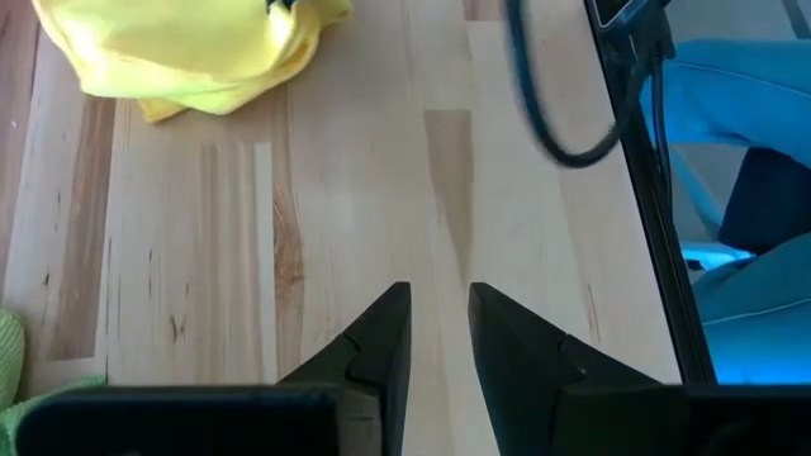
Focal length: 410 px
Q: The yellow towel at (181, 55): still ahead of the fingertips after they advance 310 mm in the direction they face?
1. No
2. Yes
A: 1. No
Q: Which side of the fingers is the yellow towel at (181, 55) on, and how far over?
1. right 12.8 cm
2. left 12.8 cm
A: 2. left 12.8 cm
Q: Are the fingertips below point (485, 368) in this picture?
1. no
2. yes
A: 1. no
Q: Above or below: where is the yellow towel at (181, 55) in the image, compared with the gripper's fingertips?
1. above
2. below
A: 1. above
